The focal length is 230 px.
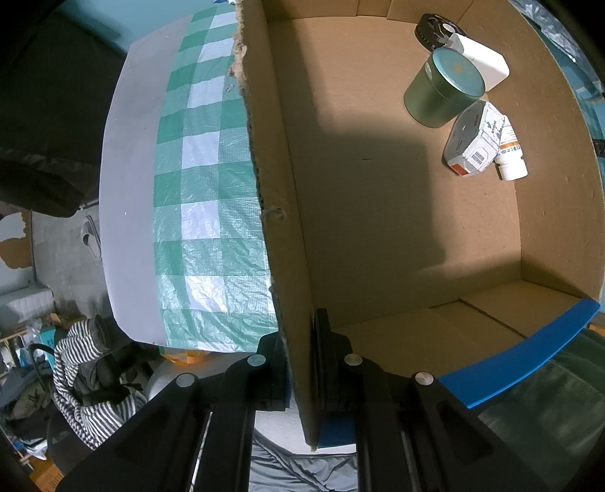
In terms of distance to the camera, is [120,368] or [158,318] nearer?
[158,318]

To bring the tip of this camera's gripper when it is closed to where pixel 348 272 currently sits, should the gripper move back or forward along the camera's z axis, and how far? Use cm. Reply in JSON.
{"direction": "forward", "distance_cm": 3.8}

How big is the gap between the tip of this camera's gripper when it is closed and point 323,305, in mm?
43

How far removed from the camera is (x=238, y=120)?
0.532 feet

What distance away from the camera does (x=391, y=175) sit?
6.24 inches

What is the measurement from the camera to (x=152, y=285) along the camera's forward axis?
0.181 m

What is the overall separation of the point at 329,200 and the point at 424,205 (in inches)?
2.97

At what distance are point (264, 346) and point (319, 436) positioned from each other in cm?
4.3

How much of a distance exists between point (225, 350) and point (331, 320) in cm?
9.6

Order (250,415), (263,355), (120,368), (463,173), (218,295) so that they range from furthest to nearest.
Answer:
(120,368) > (218,295) > (463,173) > (263,355) > (250,415)

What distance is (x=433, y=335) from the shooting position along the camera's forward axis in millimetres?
122

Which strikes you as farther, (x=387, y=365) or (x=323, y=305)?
(x=323, y=305)

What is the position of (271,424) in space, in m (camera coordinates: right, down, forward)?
(-0.076, 0.435, 0.476)

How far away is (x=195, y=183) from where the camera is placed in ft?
0.557

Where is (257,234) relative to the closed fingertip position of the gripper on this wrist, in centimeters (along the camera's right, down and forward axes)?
(-3.2, -5.0, 4.2)

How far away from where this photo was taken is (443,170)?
155 millimetres

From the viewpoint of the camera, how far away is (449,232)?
160mm

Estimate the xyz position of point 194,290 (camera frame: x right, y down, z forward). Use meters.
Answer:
(-0.089, 0.030, 0.179)

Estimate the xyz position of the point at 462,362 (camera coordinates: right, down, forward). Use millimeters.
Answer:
(81, 54, 87)

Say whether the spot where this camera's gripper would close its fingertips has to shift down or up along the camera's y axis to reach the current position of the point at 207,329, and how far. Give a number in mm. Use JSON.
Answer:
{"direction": "down", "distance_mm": 29}

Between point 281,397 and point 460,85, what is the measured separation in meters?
0.185

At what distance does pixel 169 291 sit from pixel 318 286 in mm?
131

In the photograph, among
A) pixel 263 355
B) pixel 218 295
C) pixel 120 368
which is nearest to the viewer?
pixel 263 355

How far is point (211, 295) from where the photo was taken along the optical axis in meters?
0.179

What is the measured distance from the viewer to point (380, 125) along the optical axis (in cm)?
15.4

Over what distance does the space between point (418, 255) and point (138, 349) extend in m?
1.144

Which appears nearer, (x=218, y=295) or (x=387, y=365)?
(x=387, y=365)
